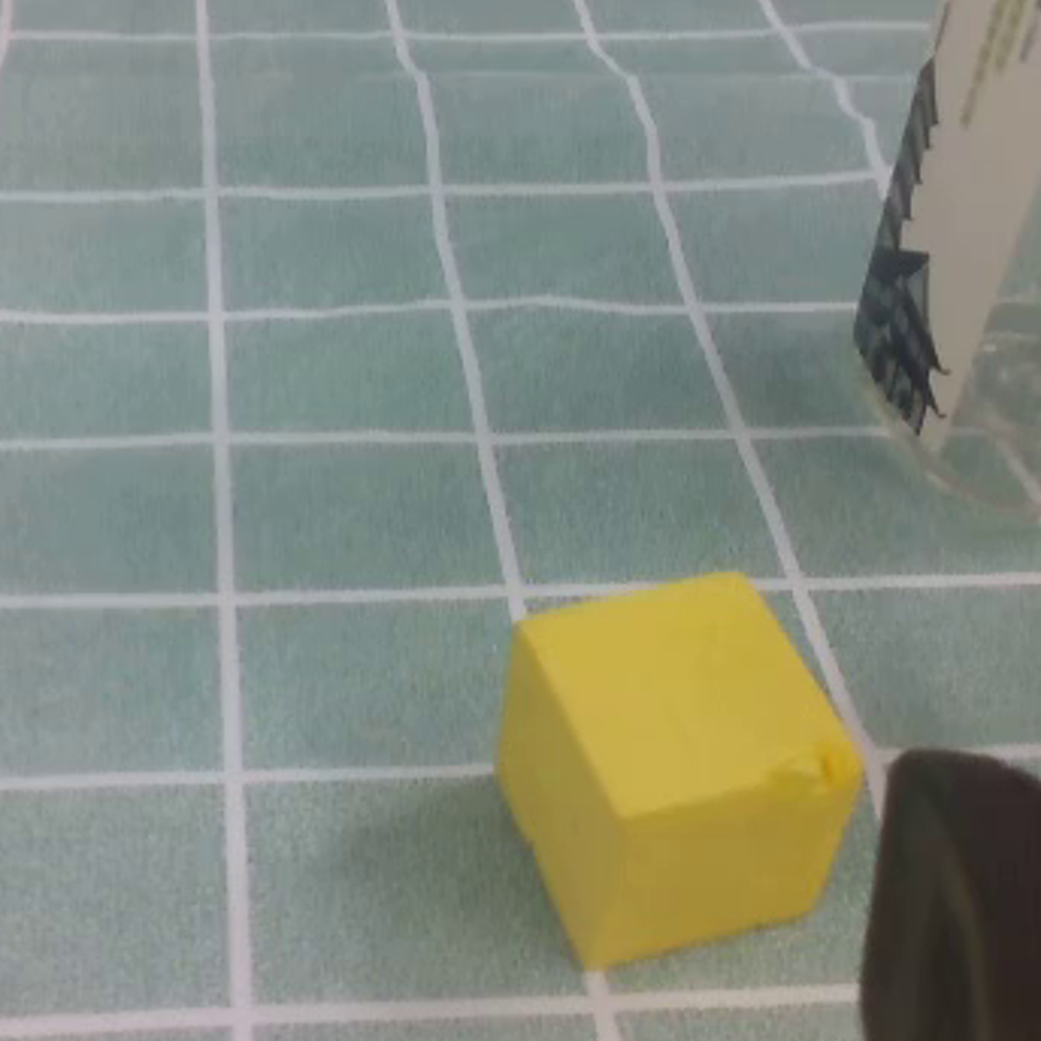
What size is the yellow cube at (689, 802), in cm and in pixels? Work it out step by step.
True span ≈ 4.8 cm
Edges: (636, 591), (723, 938)
Span in pixels = √((723 - 636)² + (938 - 591)²) = 358 px
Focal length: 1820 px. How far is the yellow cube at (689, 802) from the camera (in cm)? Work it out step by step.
Distance = focal length · true span / span in pixels = 1820 · 4.8 / 358 = 24.4 cm
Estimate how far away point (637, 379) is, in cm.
34.4
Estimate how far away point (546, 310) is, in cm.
36.0
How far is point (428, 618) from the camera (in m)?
0.30
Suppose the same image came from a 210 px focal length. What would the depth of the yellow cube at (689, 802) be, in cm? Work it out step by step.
Distance = focal length · true span / span in pixels = 210 · 4.8 / 358 = 2.8 cm
